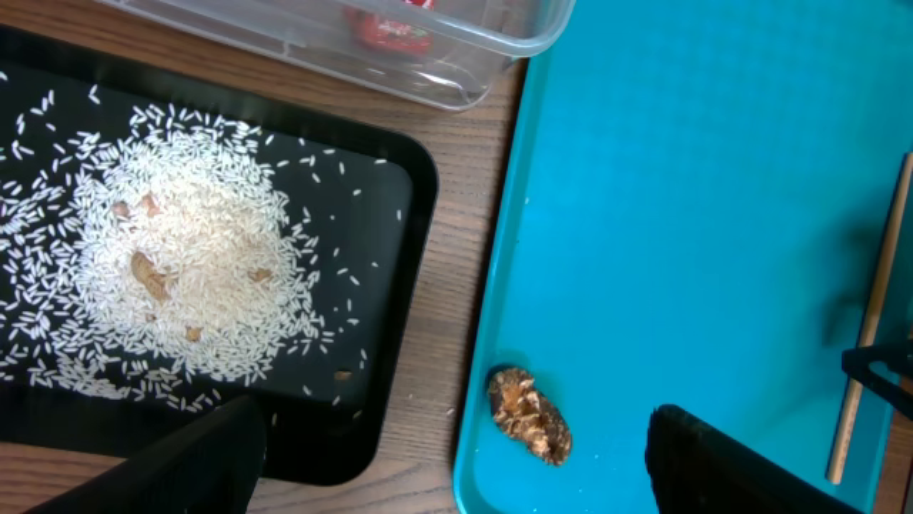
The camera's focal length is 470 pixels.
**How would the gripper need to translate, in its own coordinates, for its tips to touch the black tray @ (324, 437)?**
left by 0.078 m / down by 0.142 m / forward by 0.127 m

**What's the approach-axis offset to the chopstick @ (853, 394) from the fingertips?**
about 0.183 m

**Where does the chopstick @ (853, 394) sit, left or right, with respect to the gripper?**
right

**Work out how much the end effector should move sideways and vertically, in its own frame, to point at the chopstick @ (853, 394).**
right by 0.285 m / down by 0.161 m

